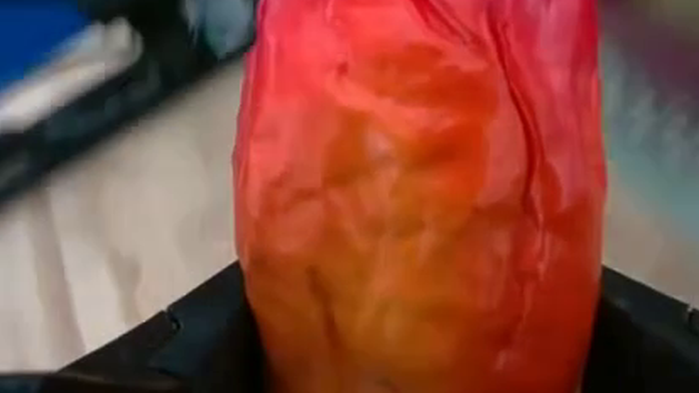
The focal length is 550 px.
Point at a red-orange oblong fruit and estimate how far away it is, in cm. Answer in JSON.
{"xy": [421, 181], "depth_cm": 6.5}
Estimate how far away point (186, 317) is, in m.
0.071
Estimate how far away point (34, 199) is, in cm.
51.2
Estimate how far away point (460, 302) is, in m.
0.066
